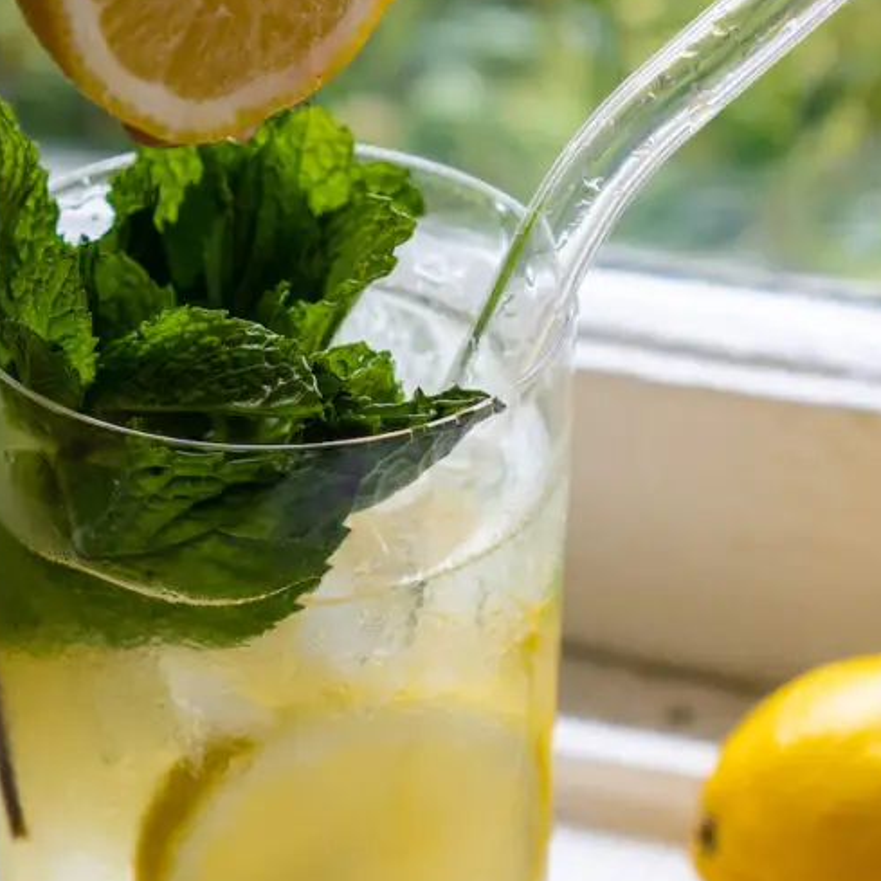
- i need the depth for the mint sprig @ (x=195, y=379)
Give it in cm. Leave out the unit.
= 44.7
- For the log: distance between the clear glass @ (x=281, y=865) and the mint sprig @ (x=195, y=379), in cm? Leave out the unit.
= 6.2
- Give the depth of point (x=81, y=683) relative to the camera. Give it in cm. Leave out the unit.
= 47.1
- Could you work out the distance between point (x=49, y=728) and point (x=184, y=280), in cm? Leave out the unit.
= 5.8
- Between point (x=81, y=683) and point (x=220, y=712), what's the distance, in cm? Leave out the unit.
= 1.9
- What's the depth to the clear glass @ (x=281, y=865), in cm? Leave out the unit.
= 46.6
